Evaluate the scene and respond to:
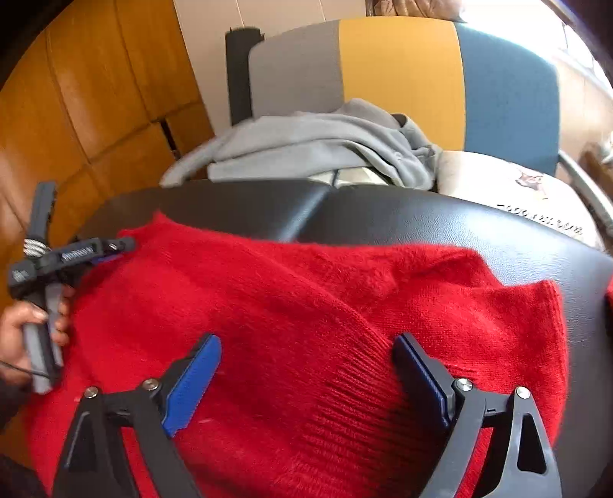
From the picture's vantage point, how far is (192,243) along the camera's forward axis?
0.587 feet

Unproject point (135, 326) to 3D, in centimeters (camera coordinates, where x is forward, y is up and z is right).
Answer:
(13.3, -4.1, -12.0)

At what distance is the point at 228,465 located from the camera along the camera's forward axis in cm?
7.4

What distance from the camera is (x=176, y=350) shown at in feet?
0.394

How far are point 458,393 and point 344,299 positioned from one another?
81 mm

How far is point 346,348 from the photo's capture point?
0.354ft

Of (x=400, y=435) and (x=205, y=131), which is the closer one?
(x=400, y=435)

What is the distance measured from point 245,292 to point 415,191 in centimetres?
21.4

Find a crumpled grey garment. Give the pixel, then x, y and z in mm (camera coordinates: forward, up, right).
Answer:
[314, 146], at (496, 283, 21)

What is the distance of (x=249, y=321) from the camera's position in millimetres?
125

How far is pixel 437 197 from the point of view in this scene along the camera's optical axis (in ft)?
0.730

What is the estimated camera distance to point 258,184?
313 mm

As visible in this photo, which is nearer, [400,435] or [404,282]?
[400,435]

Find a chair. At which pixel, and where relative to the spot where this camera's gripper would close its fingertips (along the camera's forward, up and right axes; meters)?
(402,77), offset (0.343, 0.591, 0.281)

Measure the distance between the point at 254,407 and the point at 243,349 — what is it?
0.031 metres

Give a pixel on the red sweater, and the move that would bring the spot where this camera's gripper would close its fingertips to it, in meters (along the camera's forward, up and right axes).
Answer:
[307, 276], offset (0.014, 0.032, 0.000)

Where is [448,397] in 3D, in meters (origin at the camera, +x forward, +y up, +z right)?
(0.062, -0.044, 0.049)

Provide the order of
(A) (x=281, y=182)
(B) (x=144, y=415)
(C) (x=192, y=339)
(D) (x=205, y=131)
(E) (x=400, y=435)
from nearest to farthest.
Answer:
(B) (x=144, y=415) → (E) (x=400, y=435) → (C) (x=192, y=339) → (A) (x=281, y=182) → (D) (x=205, y=131)

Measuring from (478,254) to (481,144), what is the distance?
2.094 ft

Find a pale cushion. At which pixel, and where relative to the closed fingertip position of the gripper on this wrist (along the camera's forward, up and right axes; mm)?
(498, 180), offset (227, 227, 416)

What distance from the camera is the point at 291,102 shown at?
67.9cm
